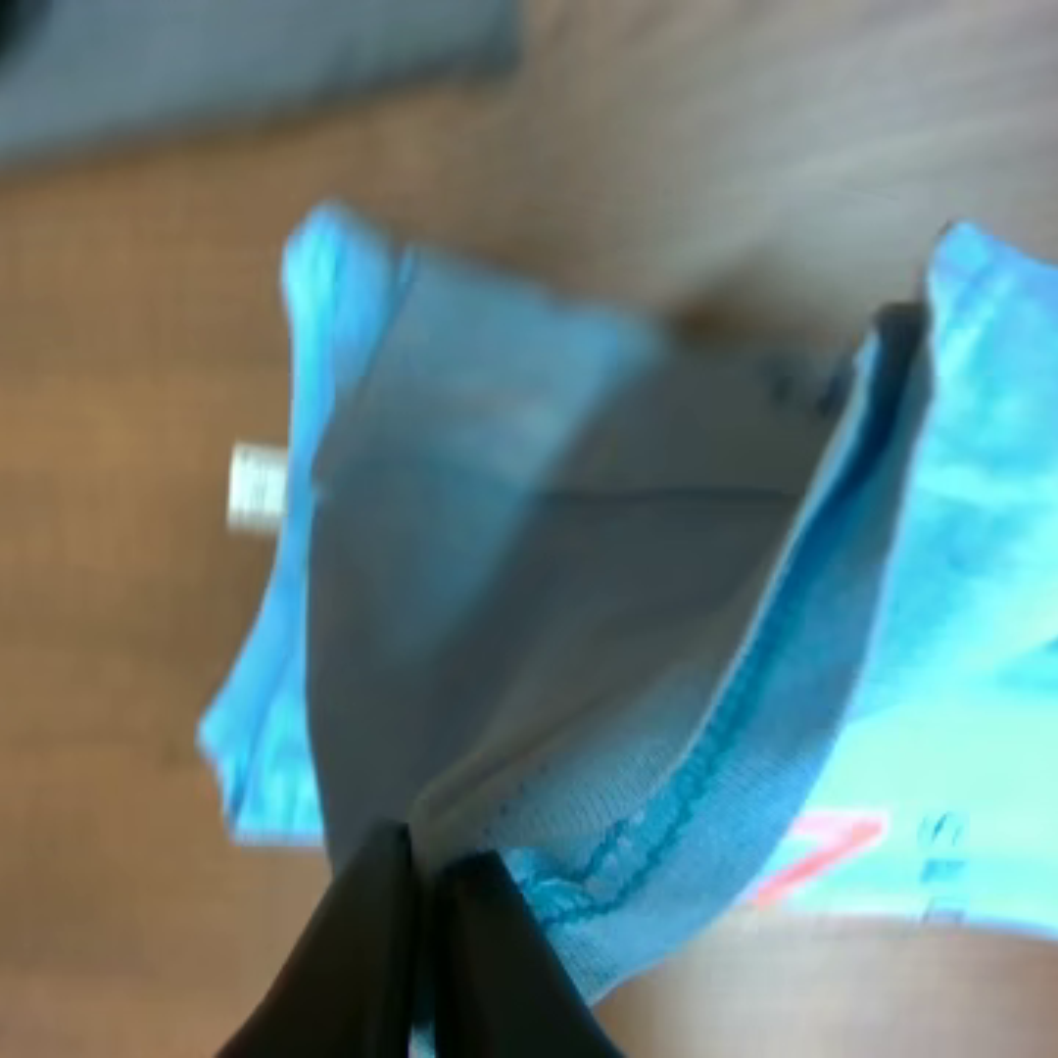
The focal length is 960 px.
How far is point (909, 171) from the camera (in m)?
0.31
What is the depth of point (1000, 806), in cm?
34.8
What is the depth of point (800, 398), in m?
0.32
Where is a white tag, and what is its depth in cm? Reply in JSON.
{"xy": [257, 483], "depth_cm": 37.7}
